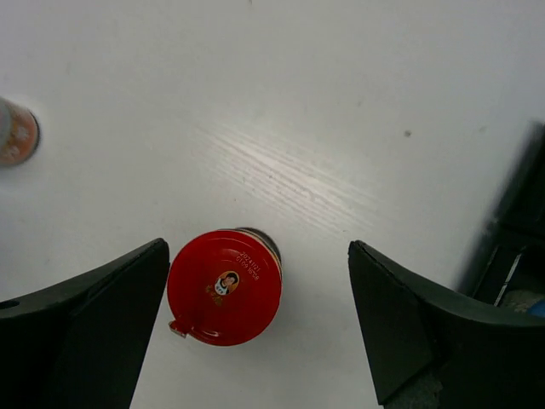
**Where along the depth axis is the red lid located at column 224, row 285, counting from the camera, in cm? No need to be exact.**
approx. 19 centimetres

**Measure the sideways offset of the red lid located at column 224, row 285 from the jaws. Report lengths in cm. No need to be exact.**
left: 2 centimetres

